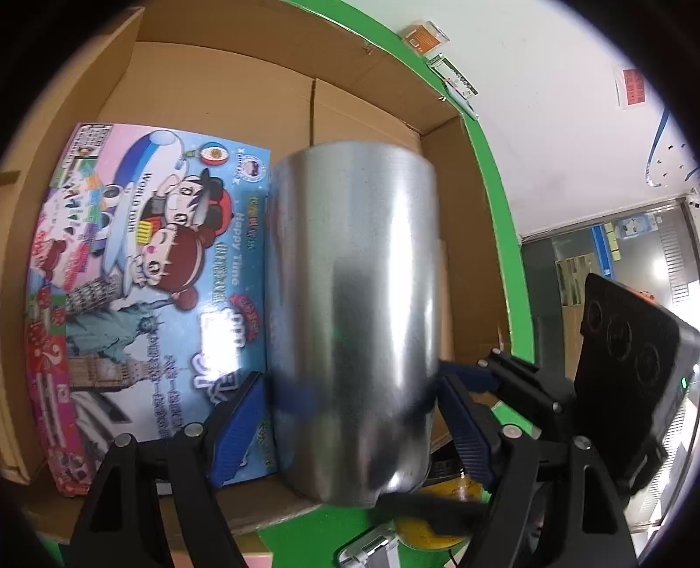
In this picture, how far from the camera is the point at <222, 419> (millimetres)? A rough figure will do. about 79mm
What is the distance between the point at <543, 243> and the point at <470, 133>, measured point to point (millimetres)? A rough figure will do. about 1883mm
How much farther off is the point at <543, 243> than the point at <170, 166> (millimetres)? A rough figure will do. about 1721mm
Which has the larger distance to the camera, the point at <533, 458> or the point at <374, 152>? the point at <374, 152>
